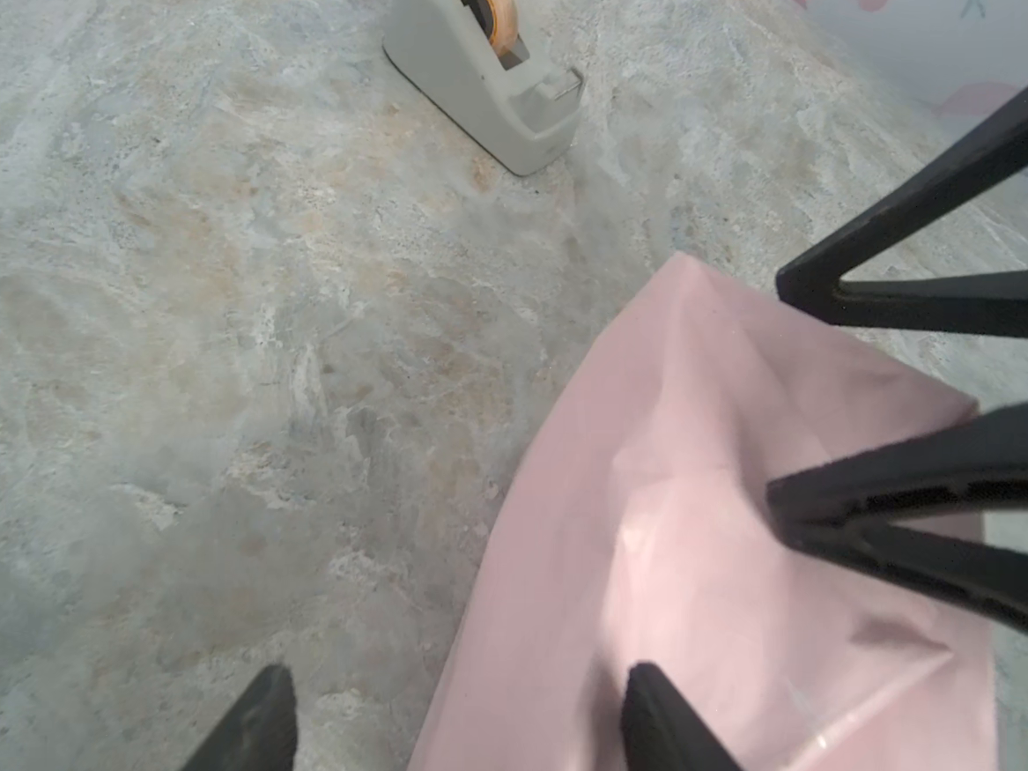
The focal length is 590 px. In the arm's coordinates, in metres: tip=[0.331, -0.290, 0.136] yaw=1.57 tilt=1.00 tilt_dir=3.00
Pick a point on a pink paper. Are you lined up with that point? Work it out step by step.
Pink paper: pixel (839, 680)
Where the gripper would land if it went straight down: (380, 706)
Error right in the picture: about 0.069 m
Error up in the picture: about 0.002 m
Picture right, in the arm's axes = (cos(yaw), sin(yaw)) = (cos(1.57), sin(1.57)) = (0.001, 1.000)
Picture up, in the arm's axes = (-sin(yaw), cos(yaw)) = (-1.000, 0.001)
Move = error right * picture right + error up * picture up = 0.069 * (0.001, 1.000) + 0.002 * (-1.000, 0.001) = (-0.002, 0.069) m
Goal = tip + move = (0.331, -0.290) + (-0.002, 0.069) = (0.329, -0.221) m
Distance to move = sqrt((-0.002)^2 + 0.069^2) = 0.069 m
Lined up (within 0.02 m)? 0.069 >= 0.02, so no
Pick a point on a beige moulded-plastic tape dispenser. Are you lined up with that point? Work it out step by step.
Beige moulded-plastic tape dispenser: pixel (463, 45)
Where the gripper would land if it went straight down: (380, 706)
Error right in the picture: about 0.023 m
Error up in the picture: about 0.281 m
Picture right, in the arm's axes = (cos(yaw), sin(yaw)) = (cos(1.57), sin(1.57)) = (0.001, 1.000)
Picture up, in the arm's axes = (-sin(yaw), cos(yaw)) = (-1.000, 0.001)
Move = error right * picture right + error up * picture up = 0.023 * (0.001, 1.000) + 0.281 * (-1.000, 0.001) = (-0.281, 0.023) m
Goal = tip + move = (0.331, -0.290) + (-0.281, 0.023) = (0.050, -0.267) m
Distance to move = sqrt((-0.281)^2 + 0.023^2) = 0.282 m
Lined up (within 0.02 m)? 0.282 >= 0.02, so no
